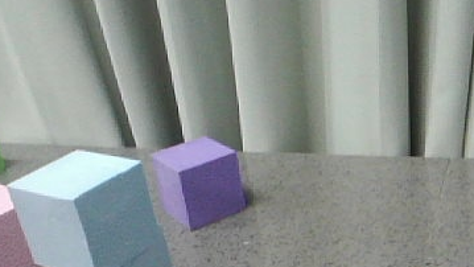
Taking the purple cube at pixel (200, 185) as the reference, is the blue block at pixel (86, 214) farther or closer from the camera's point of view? Closer
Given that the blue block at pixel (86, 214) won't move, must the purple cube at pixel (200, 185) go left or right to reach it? Left
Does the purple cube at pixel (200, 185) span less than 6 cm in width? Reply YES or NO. NO
